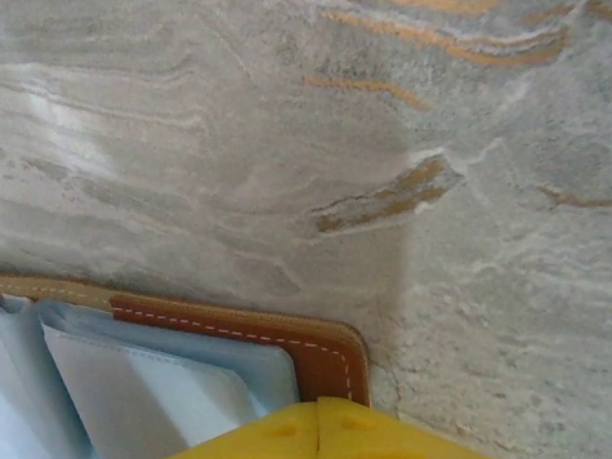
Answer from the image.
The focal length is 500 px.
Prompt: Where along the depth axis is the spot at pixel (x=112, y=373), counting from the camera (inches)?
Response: Close to 4.4 in.

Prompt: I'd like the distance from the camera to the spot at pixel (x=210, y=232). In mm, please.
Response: 93 mm from the camera.

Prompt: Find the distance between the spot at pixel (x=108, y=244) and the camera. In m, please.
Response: 0.108 m, roughly.

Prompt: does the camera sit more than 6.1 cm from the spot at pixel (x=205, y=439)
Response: Yes

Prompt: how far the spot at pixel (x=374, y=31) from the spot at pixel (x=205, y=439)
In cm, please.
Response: Somewhere around 8.6 cm.

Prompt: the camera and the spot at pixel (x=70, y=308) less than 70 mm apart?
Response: No

